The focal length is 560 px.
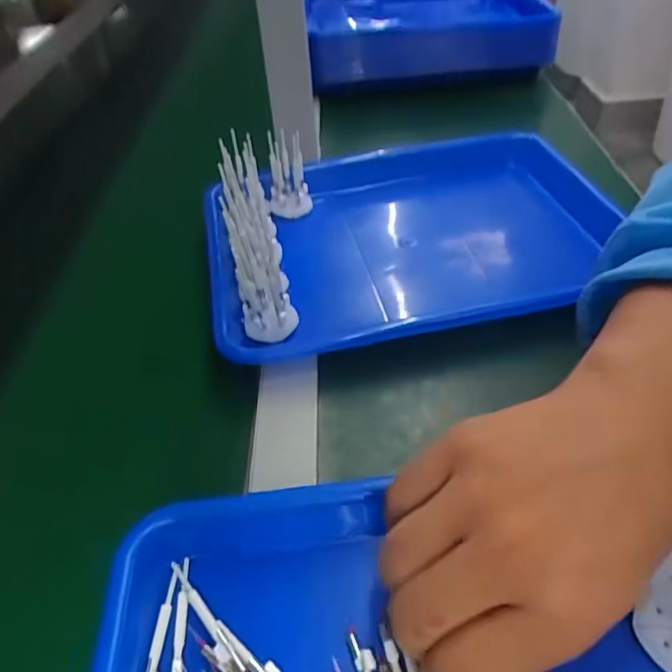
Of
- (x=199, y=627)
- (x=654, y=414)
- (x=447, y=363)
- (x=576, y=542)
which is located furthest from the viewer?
(x=447, y=363)

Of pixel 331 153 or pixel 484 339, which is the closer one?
pixel 484 339

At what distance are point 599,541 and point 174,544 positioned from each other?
19.6 centimetres

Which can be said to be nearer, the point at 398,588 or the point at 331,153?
the point at 398,588

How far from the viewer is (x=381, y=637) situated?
0.25 meters

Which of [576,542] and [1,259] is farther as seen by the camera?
[1,259]

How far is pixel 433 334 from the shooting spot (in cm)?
38.5

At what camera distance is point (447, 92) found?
2.437ft

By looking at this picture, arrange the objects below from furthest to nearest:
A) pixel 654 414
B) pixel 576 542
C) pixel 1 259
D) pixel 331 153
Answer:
pixel 1 259 → pixel 331 153 → pixel 654 414 → pixel 576 542

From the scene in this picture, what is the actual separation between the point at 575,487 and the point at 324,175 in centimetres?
40.1

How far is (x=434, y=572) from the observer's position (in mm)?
211

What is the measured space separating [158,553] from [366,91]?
0.63 m

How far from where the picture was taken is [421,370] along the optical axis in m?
0.38

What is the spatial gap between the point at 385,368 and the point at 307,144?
80.4 centimetres

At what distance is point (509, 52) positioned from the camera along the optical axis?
0.70 metres

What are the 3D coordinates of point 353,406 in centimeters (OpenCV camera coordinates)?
(1.2, 4.5, 35.9)

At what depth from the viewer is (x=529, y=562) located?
0.19 metres

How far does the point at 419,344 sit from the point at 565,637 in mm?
218

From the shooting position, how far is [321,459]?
12.99 inches

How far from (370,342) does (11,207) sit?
2.07m

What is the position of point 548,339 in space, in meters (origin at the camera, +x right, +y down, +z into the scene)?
(0.144, 0.002, 0.375)

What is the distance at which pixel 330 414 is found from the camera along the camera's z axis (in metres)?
0.35

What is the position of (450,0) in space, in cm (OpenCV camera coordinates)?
(17.3, -50.8, 84.1)
